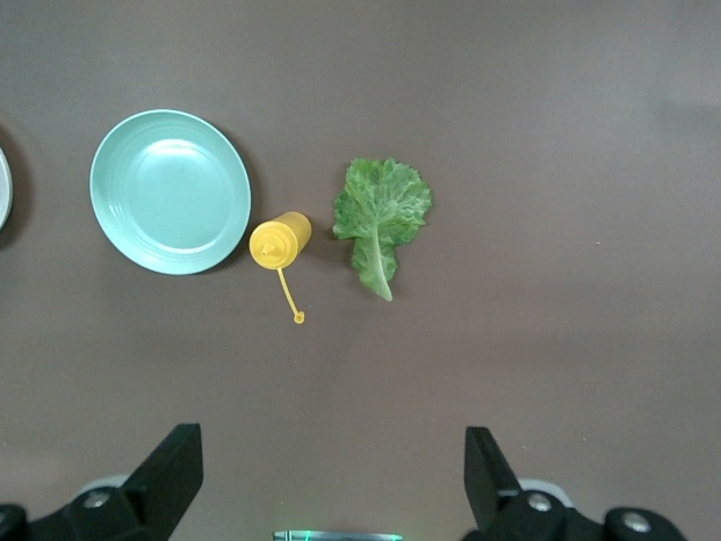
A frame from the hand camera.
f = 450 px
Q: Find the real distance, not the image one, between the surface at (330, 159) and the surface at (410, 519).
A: 535 millimetres
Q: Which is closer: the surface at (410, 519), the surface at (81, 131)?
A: the surface at (81, 131)
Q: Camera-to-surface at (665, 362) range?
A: 595 millimetres
